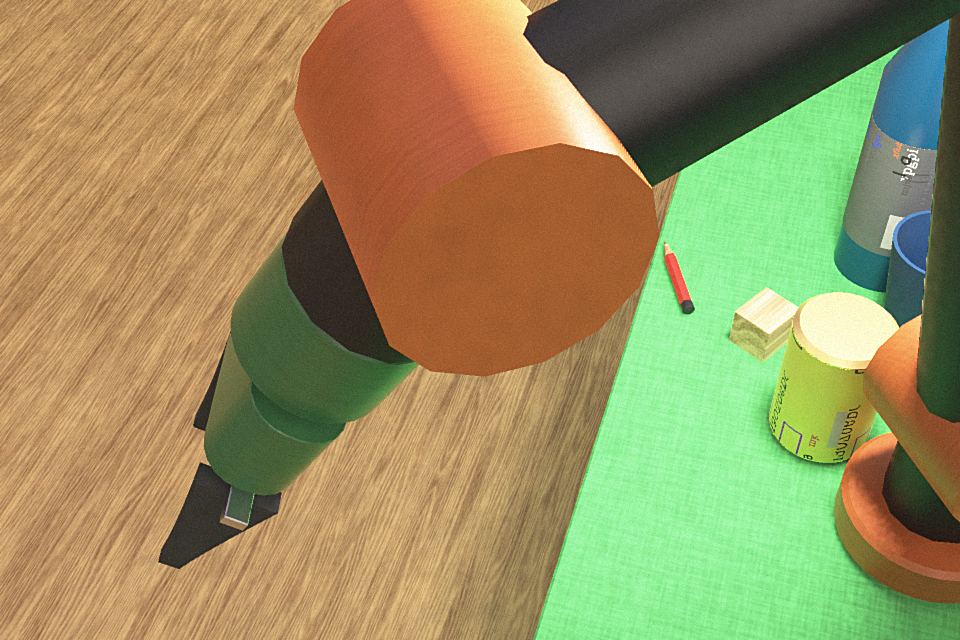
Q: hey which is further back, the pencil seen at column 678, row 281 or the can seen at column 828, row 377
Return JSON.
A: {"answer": "pencil"}
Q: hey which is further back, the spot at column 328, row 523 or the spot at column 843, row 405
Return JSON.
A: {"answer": "spot at column 328, row 523"}
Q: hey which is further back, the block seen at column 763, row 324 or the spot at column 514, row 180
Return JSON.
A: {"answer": "block seen at column 763, row 324"}
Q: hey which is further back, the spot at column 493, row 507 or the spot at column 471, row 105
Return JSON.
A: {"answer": "spot at column 493, row 507"}
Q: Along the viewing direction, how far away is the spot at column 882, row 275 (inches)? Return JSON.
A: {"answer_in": 42.0}
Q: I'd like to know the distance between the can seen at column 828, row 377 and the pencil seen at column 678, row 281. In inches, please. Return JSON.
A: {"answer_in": 8.4}
